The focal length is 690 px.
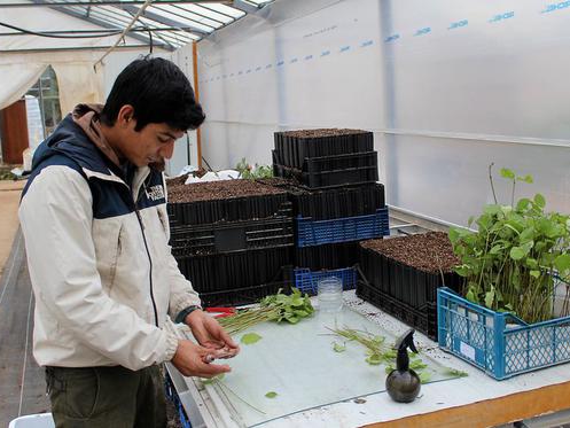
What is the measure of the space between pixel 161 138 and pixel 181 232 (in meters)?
1.18

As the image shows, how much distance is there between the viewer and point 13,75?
41.4 ft

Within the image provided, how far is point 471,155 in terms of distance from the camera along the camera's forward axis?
396 cm

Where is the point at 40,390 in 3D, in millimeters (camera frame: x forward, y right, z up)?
(3948, -1412, -1021)

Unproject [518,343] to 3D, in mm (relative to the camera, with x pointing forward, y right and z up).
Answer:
(1892, 643, -356)

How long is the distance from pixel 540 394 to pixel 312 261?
1196mm

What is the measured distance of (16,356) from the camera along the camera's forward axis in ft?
14.7

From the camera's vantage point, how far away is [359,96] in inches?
208

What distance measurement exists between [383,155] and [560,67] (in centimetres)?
189

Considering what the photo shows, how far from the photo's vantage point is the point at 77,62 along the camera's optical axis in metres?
12.9

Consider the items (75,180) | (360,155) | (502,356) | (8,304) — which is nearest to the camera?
(75,180)

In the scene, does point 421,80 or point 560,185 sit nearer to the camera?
point 560,185

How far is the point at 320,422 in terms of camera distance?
1.71 metres

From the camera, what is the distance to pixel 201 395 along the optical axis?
6.35 feet

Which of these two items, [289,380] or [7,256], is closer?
[289,380]

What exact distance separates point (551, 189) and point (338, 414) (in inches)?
80.7

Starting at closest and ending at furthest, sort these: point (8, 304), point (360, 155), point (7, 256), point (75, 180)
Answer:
1. point (75, 180)
2. point (360, 155)
3. point (8, 304)
4. point (7, 256)

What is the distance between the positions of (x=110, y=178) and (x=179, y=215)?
120 centimetres

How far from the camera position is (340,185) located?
116 inches

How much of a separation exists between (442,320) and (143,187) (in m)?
1.00

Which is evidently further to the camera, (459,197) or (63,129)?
(459,197)

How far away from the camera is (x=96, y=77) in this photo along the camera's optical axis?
13.1 meters

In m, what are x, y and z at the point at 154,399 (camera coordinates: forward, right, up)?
(1.89, -0.36, -0.51)
